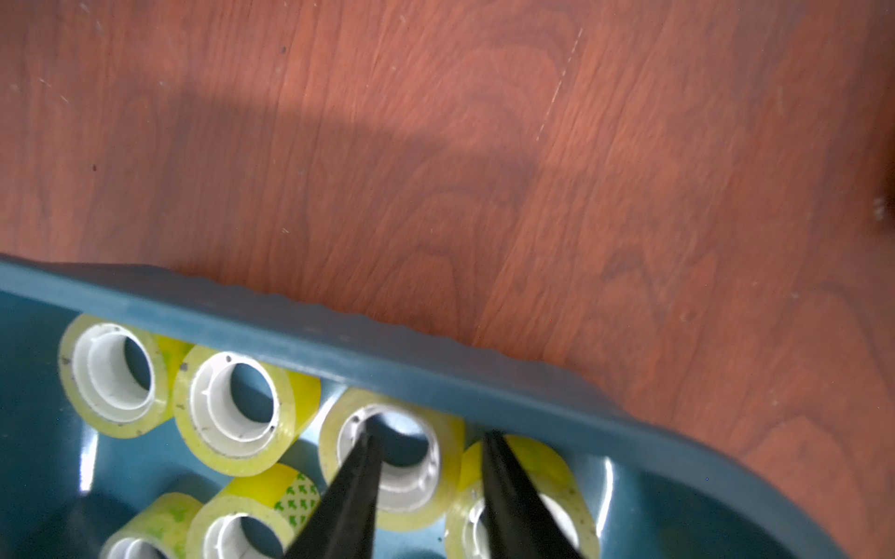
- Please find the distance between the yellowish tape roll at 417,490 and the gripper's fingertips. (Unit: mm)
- The distance separating the yellowish tape roll at 417,490 from the fingertips is 21 mm.
